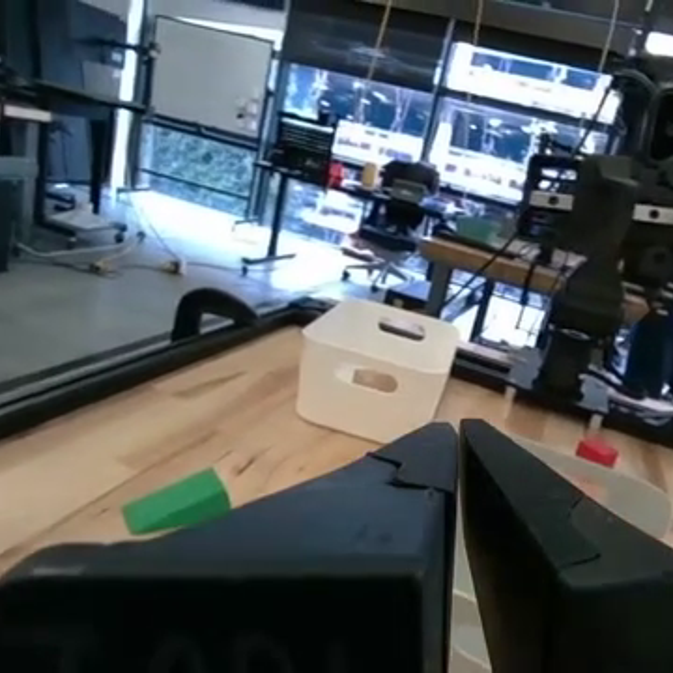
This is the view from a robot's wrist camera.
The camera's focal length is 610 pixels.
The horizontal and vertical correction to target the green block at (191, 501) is 14.4 centimetres to the left and 17.2 centimetres down.
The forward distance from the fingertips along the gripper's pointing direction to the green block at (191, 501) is 23.1 centimetres.
